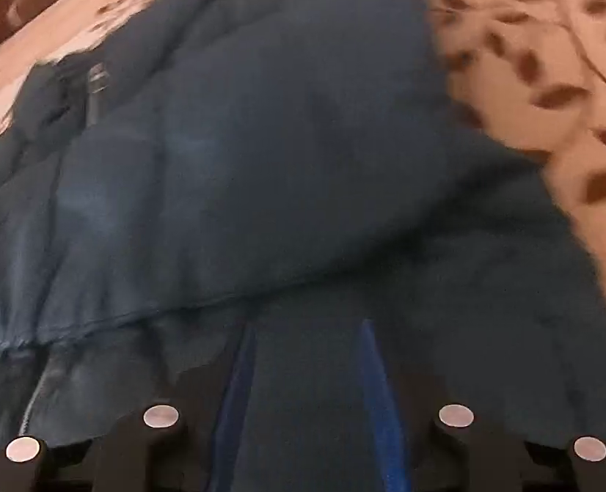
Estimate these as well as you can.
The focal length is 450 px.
From where the camera stands, is the point at <37, 34> or the point at <243, 289> closer?
Answer:
point at <243, 289>
What is the depth value of the point at <539, 242>, in centimetres? Leave out the unit.
Answer:
15.4
Is the point at <545, 387> further back in the scene than the point at <185, 356>? Yes or no?
Answer:
no
Which of the point at <483, 2> and the point at <600, 152> is at the greater distance from the camera?
Answer:
point at <483, 2>
Find the real distance, not the image one, between the point at <545, 387> and the point at <539, 242>. In centimetres, please. Leave out the unit.
Answer:
5.5
